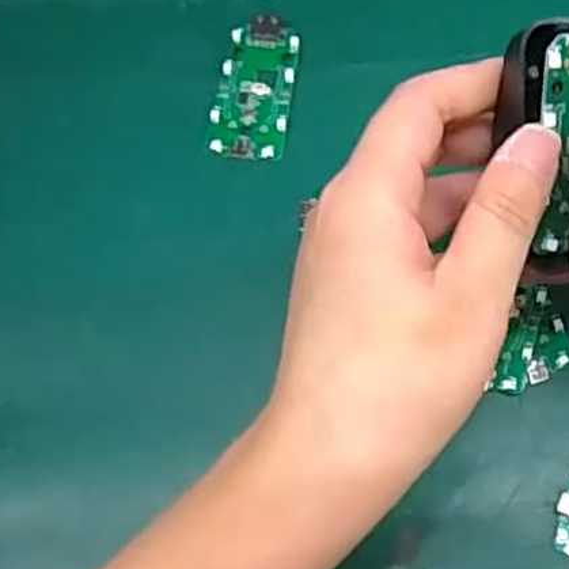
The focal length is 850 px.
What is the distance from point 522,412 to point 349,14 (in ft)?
0.60

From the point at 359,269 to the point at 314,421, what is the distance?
3.7cm

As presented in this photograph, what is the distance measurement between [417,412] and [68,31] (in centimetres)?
27.1

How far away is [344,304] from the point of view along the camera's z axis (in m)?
0.20

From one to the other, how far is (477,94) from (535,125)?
0.02m

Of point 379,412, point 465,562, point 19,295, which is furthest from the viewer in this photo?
point 19,295

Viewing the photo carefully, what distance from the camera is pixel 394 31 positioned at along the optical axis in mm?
363

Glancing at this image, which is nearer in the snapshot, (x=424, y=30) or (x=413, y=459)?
(x=413, y=459)

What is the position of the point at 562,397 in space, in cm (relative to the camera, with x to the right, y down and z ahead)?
(10.3, 4.2, 30.3)

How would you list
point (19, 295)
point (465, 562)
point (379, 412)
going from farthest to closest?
point (19, 295)
point (465, 562)
point (379, 412)

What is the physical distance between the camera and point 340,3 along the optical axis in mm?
371

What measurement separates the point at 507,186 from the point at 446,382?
0.180 feet

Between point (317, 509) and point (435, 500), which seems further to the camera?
point (435, 500)

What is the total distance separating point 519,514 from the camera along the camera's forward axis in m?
0.29

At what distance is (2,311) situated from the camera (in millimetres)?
357

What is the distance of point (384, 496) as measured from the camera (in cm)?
19.4

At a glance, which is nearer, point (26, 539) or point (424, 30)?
point (26, 539)

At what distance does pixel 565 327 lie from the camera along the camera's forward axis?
308mm

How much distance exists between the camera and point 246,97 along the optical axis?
0.36m

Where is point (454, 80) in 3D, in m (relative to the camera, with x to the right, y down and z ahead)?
(0.047, -0.056, 0.232)

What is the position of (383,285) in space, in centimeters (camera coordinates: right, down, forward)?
(2.3, 0.0, 19.7)

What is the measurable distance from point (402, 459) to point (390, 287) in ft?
0.13

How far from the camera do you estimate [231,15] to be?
1.232 feet
